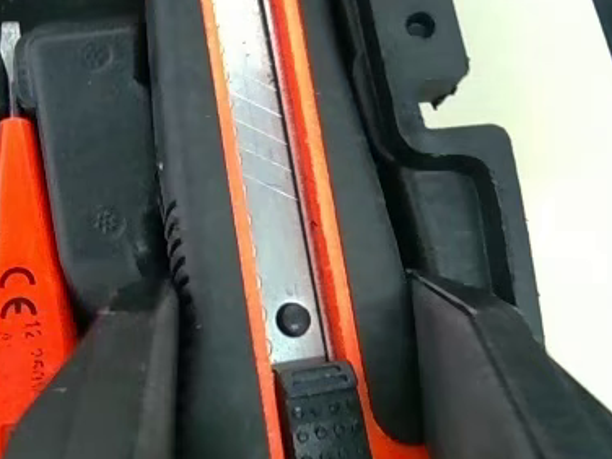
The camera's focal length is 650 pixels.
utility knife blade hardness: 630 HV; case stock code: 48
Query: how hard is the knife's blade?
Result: the blade's hardness is 630 HV.
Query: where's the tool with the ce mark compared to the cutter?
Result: it's to the left of the cutter, in the black case.
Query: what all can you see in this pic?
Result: a utility knife, part of an orange-handled tool, a black plastic case, a pale surface and the dark gripper fingers.
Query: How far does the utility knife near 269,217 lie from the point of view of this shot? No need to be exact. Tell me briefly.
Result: Close to 102 millimetres.
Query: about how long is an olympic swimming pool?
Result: an olympic swimming pool is 50 meters long.
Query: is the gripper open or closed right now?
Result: it looks open
